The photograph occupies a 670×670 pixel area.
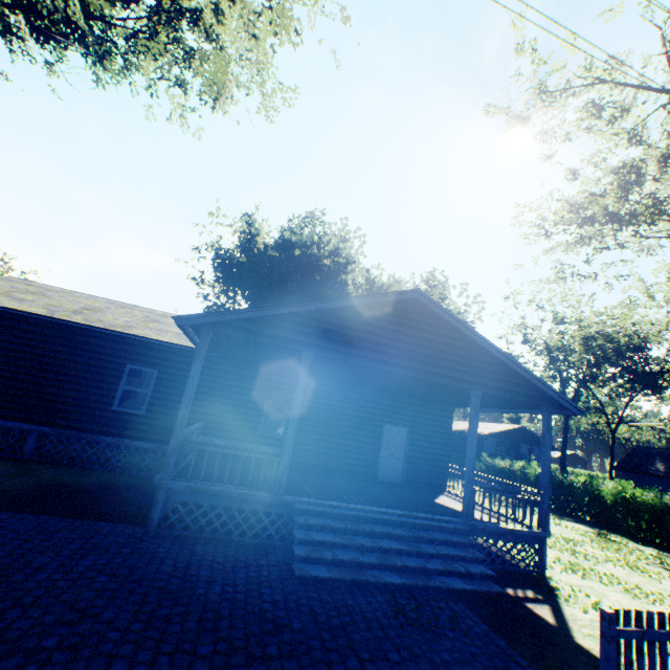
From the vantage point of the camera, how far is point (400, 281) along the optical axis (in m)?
54.3

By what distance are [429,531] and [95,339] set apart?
12248 mm

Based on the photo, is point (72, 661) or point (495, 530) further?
point (495, 530)

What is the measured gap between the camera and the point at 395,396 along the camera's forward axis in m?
14.2

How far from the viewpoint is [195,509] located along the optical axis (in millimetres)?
7312

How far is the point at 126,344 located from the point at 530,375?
523 inches

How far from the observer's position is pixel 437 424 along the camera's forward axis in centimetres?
1447

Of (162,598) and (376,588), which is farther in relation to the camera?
(376,588)

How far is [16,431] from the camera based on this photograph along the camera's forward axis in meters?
10.8

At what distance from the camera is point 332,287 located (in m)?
48.5

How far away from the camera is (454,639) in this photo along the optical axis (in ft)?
17.3

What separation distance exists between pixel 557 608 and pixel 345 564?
453cm

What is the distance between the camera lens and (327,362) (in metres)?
9.59

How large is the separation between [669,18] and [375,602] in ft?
64.7

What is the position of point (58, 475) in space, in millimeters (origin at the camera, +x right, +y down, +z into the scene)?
(-8007, 4072, 9688)

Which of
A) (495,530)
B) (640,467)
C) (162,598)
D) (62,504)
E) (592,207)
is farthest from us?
(640,467)

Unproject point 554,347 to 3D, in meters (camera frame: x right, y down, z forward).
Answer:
(30.50, 1.67, 46.59)

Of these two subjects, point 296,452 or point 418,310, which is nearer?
point 418,310

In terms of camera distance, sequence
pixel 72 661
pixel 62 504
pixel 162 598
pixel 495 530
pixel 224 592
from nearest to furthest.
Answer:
pixel 72 661, pixel 162 598, pixel 224 592, pixel 62 504, pixel 495 530

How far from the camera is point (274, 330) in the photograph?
843cm

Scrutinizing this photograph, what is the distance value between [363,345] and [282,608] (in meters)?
5.68

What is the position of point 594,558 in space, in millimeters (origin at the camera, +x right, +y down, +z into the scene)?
(8973, 7740, 11602)

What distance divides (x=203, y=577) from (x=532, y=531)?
8333 millimetres
